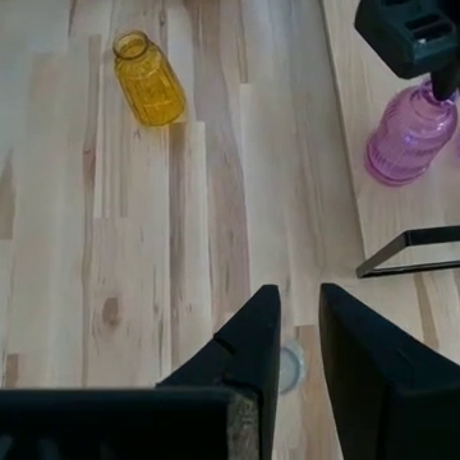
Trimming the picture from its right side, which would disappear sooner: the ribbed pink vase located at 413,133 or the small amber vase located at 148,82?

the ribbed pink vase

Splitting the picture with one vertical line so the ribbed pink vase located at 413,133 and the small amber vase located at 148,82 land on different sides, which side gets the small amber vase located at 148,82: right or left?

left

